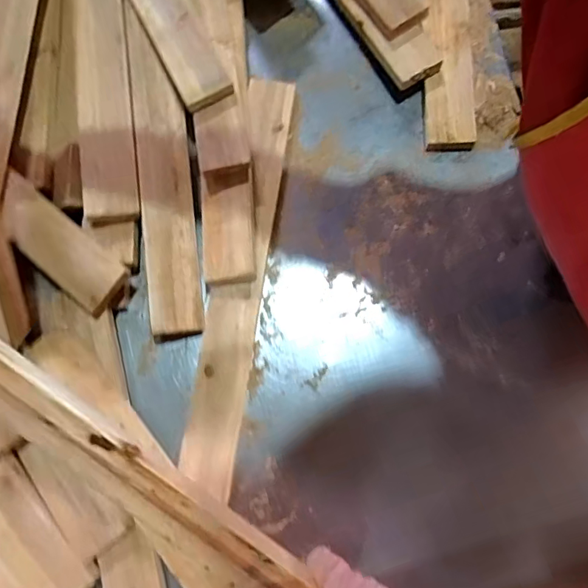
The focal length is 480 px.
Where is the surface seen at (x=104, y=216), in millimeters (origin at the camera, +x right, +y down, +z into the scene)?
(-217, -89, 557)

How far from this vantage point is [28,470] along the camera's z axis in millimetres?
509

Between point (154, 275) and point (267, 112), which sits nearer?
point (154, 275)

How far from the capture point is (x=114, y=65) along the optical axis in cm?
62.4

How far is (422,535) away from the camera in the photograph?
0.545m

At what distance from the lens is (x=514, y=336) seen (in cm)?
57.8

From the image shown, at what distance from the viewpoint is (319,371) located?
0.573m

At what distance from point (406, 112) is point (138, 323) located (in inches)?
17.43

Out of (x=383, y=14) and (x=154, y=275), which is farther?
(x=383, y=14)

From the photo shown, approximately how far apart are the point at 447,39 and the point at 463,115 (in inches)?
4.50

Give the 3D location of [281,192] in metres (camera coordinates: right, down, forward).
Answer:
(-0.015, -0.128, 0.611)

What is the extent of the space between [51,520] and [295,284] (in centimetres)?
36.2

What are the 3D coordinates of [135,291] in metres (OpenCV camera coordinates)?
(-0.195, -0.003, 0.598)

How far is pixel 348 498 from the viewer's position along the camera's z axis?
1.835 ft

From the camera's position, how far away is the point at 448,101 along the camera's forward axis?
61.4cm

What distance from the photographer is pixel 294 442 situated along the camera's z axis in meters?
0.562

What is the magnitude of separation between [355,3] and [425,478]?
1.955 feet

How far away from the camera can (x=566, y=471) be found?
550 mm

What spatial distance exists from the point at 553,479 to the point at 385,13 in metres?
0.605

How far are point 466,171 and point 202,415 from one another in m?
0.444

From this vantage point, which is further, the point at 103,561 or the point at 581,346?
the point at 581,346
